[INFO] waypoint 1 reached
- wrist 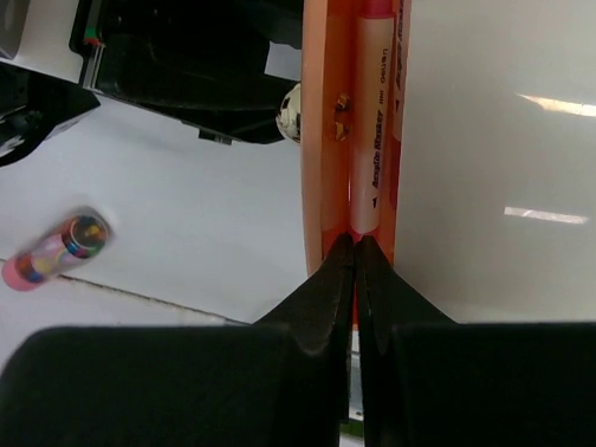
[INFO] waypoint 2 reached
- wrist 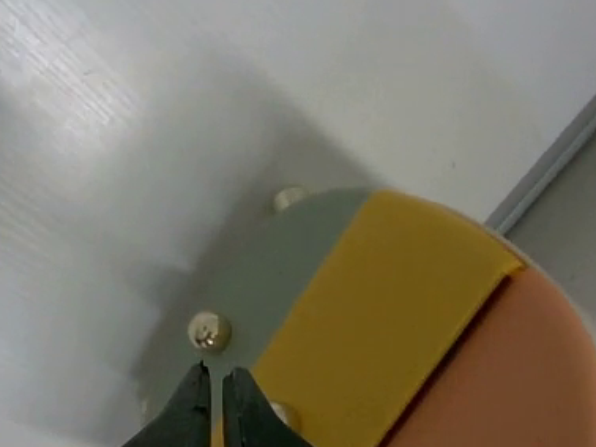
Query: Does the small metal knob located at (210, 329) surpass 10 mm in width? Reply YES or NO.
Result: YES
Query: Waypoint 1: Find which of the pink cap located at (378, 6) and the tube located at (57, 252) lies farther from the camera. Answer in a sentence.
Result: I think the tube.
